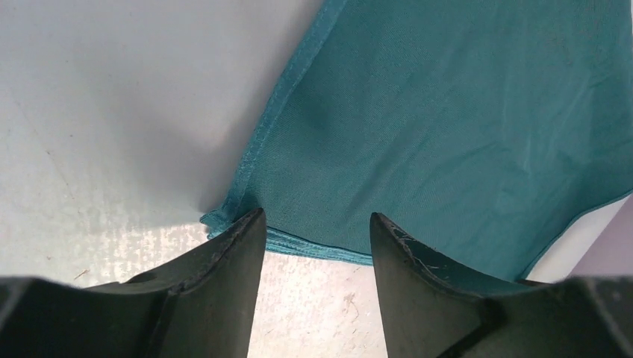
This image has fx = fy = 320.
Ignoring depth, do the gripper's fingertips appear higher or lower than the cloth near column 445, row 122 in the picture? The gripper's fingertips are lower in the picture.
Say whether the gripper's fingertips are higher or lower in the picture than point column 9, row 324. In the picture, the gripper's fingertips appear higher than point column 9, row 324.
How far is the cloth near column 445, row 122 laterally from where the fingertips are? That's 77 mm right.
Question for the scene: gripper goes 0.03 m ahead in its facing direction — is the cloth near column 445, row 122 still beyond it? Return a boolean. true
